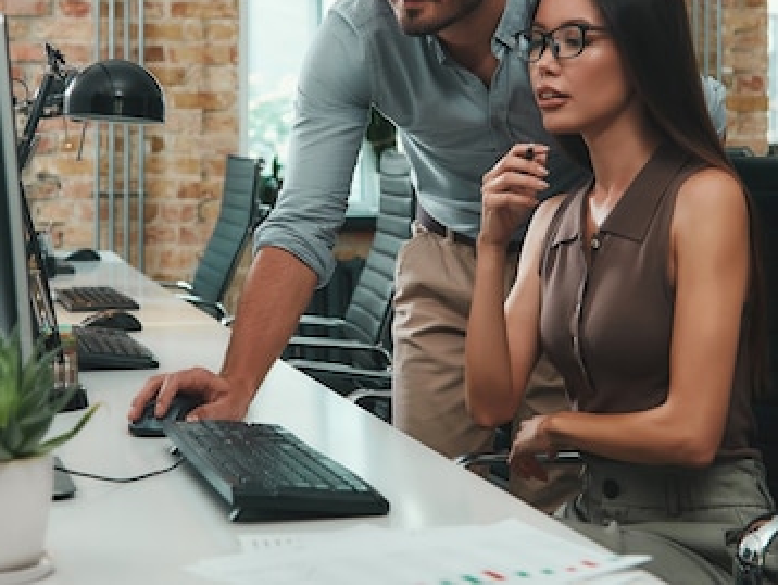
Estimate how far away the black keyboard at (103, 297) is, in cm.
358.6
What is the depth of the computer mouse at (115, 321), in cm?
315.6
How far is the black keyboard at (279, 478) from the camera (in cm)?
159.2
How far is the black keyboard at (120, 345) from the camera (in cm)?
263.9
